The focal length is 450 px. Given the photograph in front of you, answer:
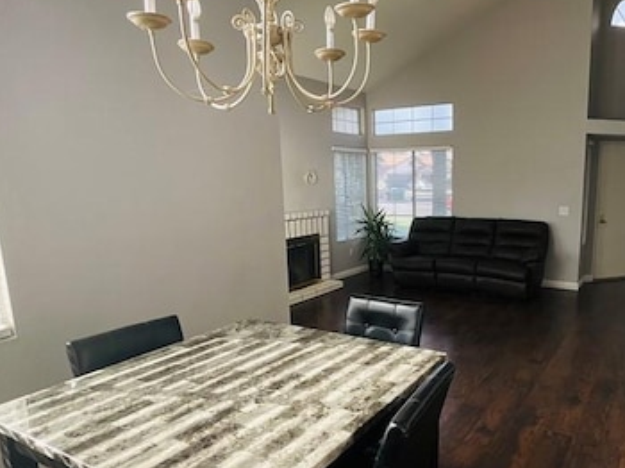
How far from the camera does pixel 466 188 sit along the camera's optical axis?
6368 mm

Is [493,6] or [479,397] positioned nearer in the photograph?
[479,397]

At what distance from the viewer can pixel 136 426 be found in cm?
151

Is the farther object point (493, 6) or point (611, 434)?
point (493, 6)

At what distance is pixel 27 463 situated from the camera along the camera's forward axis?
5.62 feet

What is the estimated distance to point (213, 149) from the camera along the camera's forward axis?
327cm

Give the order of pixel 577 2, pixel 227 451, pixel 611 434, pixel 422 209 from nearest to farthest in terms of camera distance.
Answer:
1. pixel 227 451
2. pixel 611 434
3. pixel 577 2
4. pixel 422 209

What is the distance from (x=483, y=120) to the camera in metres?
6.14

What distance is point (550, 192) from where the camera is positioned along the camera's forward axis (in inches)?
220

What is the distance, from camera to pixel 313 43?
17.4ft

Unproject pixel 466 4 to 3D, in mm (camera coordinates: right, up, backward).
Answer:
(1971, 2833, -5507)

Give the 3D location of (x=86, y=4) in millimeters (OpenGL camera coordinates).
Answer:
(-1070, 1139, -2655)

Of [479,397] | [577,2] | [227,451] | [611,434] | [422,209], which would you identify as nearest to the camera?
[227,451]

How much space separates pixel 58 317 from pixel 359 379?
1.68 meters

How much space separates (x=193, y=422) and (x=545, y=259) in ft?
17.6

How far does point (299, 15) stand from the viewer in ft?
15.9

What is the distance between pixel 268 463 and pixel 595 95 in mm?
6148

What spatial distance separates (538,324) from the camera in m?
4.37

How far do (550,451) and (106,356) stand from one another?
2.33 meters

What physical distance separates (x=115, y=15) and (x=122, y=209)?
1024 mm

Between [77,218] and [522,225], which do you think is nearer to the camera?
[77,218]

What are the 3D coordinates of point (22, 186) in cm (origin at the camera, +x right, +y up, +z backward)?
(-128, 20, -245)

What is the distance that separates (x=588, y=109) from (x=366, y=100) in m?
3.30
